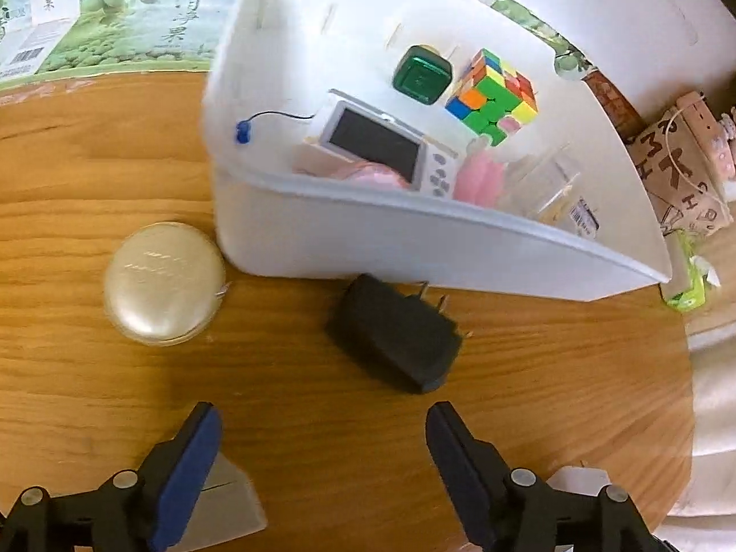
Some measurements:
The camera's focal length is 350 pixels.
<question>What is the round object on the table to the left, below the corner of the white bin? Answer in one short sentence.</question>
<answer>It is a round, shiny cream-coloured case.</answer>
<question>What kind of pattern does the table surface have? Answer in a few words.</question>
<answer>Brown wood grain</answer>
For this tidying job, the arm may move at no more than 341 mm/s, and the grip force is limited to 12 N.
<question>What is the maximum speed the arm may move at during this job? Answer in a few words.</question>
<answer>341 mm/s</answer>
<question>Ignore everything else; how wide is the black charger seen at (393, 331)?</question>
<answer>4.1 cm.</answer>
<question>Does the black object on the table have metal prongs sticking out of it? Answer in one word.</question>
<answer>Yes</answer>
